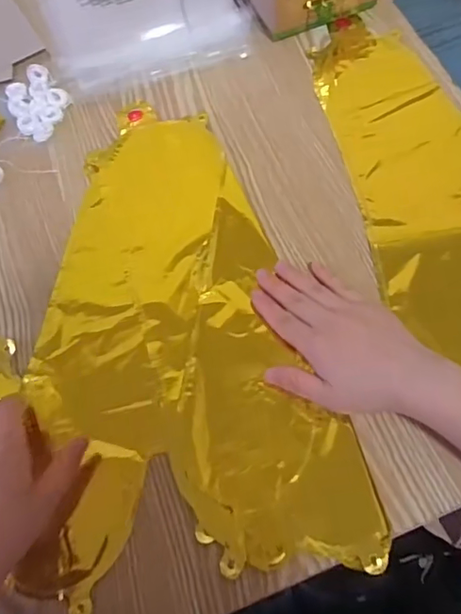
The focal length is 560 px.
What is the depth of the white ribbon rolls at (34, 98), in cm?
56.1
